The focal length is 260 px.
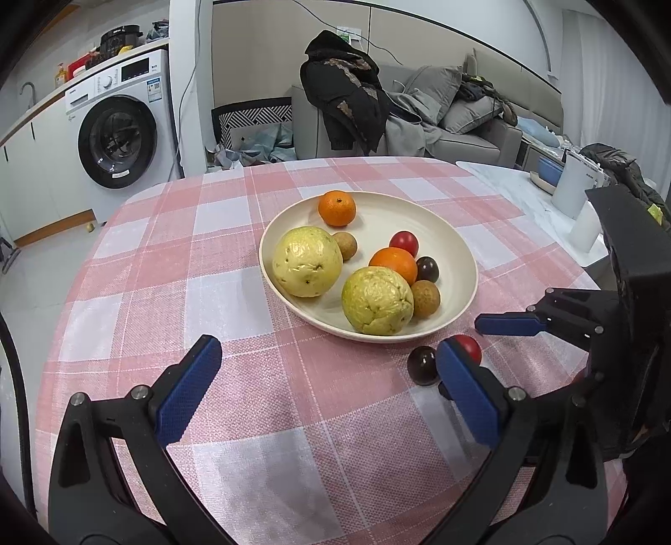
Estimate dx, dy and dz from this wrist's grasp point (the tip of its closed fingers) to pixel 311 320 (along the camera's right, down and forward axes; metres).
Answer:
(-0.012, 0.007, 0.056)

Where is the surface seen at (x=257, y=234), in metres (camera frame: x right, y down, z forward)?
(-0.091, -0.037, 0.320)

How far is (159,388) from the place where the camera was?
0.215 feet

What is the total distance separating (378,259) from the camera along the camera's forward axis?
9.34 inches

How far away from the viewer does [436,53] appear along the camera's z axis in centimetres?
152.2

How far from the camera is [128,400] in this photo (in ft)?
0.182

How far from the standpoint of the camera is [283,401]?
16.8 centimetres

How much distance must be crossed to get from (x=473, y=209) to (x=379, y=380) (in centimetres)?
36.1

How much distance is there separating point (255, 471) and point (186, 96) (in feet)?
5.040

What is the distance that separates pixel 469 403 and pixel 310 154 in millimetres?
1429

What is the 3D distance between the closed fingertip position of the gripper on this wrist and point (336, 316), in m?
0.095

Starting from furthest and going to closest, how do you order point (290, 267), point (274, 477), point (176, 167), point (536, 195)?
1. point (176, 167)
2. point (536, 195)
3. point (290, 267)
4. point (274, 477)

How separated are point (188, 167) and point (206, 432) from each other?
1.529m

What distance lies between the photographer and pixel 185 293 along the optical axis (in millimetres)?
239

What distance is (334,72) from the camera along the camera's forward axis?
945 millimetres

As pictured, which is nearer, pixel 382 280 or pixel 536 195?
pixel 382 280

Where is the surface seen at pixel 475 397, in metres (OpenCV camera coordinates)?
(0.051, 0.047, 0.070)

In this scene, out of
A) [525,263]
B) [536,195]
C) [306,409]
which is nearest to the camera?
[306,409]

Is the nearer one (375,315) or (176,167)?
(375,315)

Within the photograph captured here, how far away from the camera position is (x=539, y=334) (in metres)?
0.208

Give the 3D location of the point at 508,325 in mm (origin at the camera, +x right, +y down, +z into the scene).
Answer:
(157, 55, 181)

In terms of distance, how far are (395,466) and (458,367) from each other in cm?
10.8

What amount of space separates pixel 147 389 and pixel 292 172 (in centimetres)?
46.4

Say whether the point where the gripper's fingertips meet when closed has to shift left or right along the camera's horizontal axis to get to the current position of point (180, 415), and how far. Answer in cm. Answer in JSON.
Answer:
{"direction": "left", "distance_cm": 5.1}

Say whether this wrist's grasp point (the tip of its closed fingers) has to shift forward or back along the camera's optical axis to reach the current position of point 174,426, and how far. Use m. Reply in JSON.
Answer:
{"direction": "back", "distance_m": 0.069}

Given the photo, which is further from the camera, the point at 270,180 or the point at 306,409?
the point at 270,180

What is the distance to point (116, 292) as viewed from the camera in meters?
0.227
